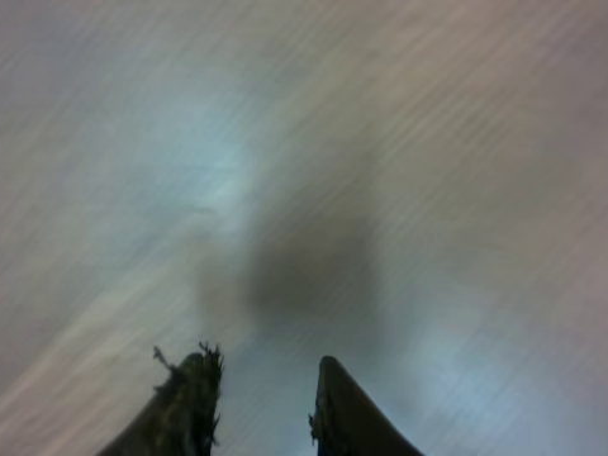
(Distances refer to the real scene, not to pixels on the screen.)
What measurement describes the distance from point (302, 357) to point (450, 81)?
0.17 meters

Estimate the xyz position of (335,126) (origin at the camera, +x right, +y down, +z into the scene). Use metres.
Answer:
(0.016, -0.054, 0.221)

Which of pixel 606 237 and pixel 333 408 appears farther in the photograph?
pixel 606 237

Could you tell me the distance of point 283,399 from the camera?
0.22m

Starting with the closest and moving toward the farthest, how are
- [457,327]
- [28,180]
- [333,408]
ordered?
[333,408] → [28,180] → [457,327]

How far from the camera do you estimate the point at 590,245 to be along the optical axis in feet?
0.80

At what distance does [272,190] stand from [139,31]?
10.8 centimetres

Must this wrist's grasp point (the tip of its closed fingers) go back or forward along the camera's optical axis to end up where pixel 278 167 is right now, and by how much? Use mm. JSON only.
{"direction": "forward", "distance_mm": 123}

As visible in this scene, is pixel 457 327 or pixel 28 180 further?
pixel 457 327

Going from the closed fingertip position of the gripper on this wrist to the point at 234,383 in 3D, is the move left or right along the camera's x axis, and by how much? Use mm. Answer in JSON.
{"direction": "left", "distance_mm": 30}

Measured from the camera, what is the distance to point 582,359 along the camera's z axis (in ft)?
0.80

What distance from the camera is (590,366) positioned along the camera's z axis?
0.24 meters

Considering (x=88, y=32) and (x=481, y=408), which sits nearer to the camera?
(x=88, y=32)

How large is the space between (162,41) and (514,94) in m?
0.19

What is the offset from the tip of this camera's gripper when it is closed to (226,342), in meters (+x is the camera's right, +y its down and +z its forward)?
(-0.034, 0.027, 0.124)

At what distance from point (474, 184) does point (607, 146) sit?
0.08m

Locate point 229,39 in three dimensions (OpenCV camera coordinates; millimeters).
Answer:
(-39, -98, 212)

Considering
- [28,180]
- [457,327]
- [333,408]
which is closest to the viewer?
[333,408]

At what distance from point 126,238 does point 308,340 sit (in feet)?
0.36

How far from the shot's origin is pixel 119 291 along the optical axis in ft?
0.69

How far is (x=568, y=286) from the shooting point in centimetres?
24.2

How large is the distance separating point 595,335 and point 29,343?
31.2 cm

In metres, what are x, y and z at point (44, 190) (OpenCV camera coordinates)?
(-0.135, -0.019, 0.203)

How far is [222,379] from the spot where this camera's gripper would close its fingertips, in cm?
13.8

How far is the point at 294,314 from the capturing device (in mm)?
223

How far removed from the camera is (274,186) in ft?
0.71

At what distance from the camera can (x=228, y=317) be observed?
0.22 meters
